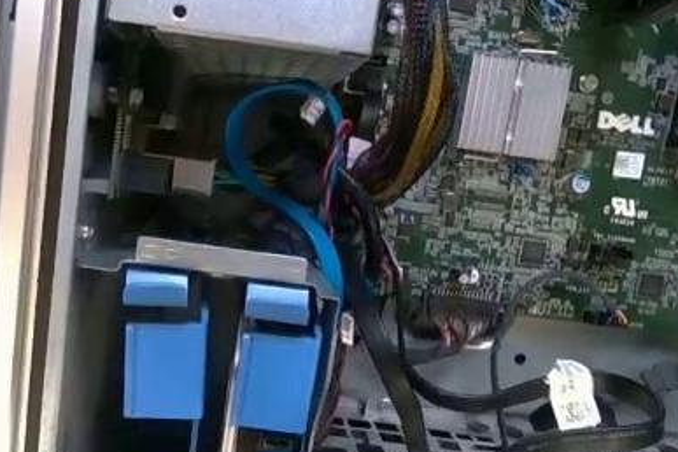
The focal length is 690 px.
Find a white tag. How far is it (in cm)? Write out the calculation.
Position in the image: (568, 381)
Edge pixels: (549, 399), (593, 389)
Apparent size = sqrt((593 - 549)**2 + (399 - 389)**2) = 45 px
True size ~ 1.4 cm
Distance from the camera = focal length * true size / apparent size = 690 * 1.4 / 45 = 21.5 cm
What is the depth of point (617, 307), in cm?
32.1
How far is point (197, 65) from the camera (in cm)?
21.6
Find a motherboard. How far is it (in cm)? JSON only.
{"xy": [661, 191], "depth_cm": 31.2}
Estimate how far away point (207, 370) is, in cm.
18.9
